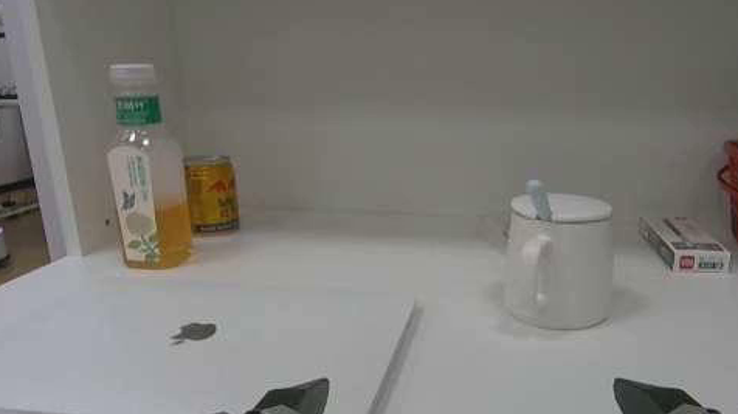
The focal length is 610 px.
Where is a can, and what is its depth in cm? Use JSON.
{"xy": [213, 202], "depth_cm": 71.6}
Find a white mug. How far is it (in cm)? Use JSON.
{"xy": [560, 258], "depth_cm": 47.7}
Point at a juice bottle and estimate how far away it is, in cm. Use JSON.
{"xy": [144, 155], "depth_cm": 58.5}
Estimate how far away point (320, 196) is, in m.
0.848
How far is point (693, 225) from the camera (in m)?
0.709
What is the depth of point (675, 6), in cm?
71.2
